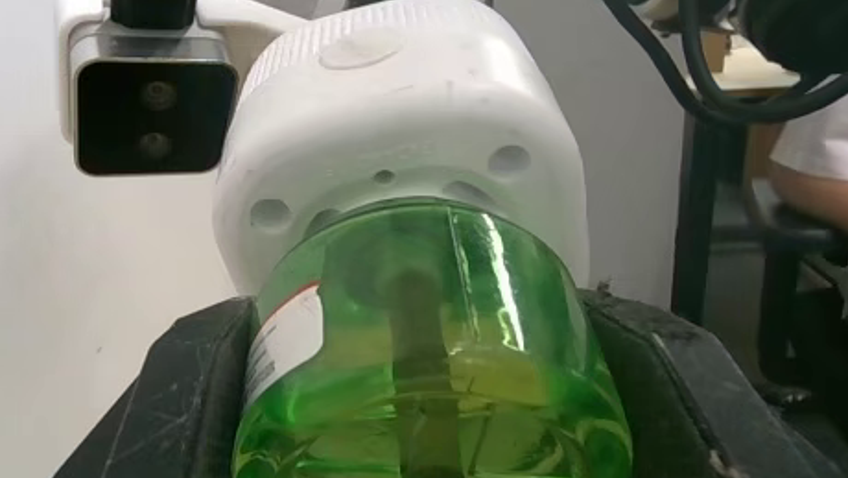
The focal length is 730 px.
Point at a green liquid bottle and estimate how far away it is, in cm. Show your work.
Pixel: (434, 438)
Opposite edges: (246, 394), (616, 394)
Span in the image = 616 - 246 = 370 px
True span ≈ 3.7 cm
Depth = focal length * true span / span in the image = 730 * 3.7 / 370 = 7.3 cm
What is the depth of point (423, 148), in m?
0.097
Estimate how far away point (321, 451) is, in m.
0.072
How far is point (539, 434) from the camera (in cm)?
7.1
